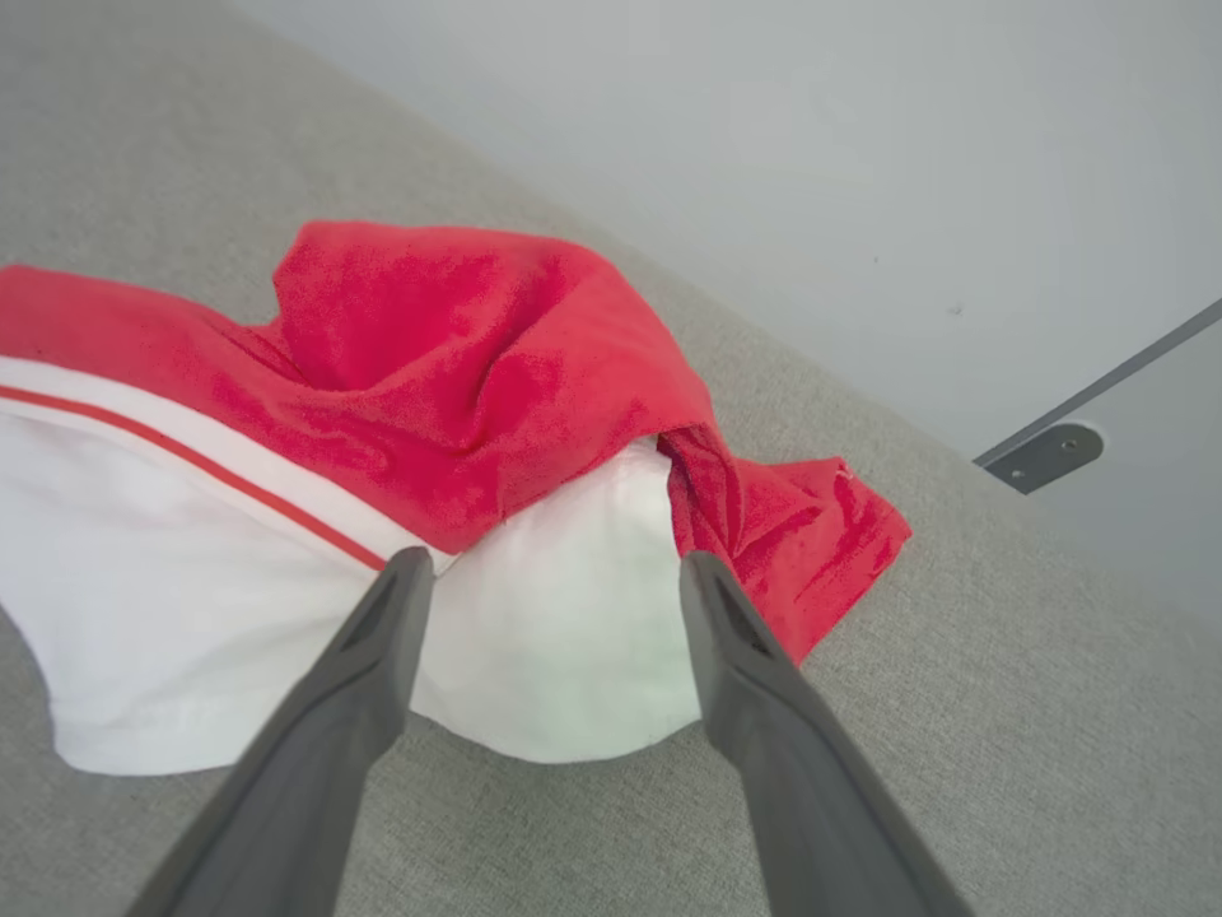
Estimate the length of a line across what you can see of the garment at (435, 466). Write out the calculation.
Physical size: about 14.3 cm
Edge pixels: (429, 229), (443, 723)
Size in pixels = sqrt((443 - 429)^2 + (723 - 229)^2) = 494 px
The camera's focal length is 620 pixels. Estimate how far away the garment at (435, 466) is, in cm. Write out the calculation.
Depth = focal length * physical size / size in pixels = 620 * 14.3 / 494 = 17.9 cm
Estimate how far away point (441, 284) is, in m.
0.182
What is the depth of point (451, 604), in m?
0.171
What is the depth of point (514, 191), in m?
0.322
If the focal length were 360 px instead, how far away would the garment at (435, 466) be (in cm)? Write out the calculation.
Depth = focal length * physical size / size in pixels = 360 * 14.3 / 494 = 10.4 cm
